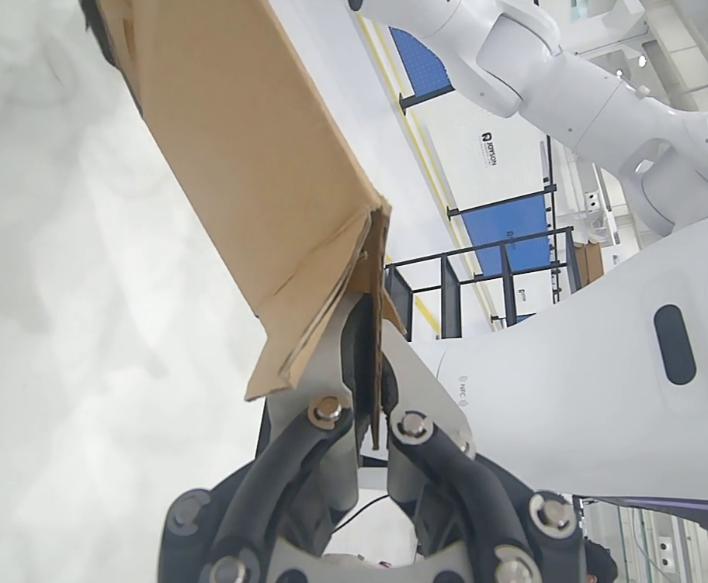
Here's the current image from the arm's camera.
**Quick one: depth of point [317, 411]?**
Point [317, 411] appears at a camera distance of 88 mm.

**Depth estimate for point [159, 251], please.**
Point [159, 251] appears at a camera distance of 338 mm.

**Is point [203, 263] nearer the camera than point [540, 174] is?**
yes

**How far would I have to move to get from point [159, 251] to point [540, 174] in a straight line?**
The Euclidean distance from point [159, 251] to point [540, 174] measures 3965 mm.

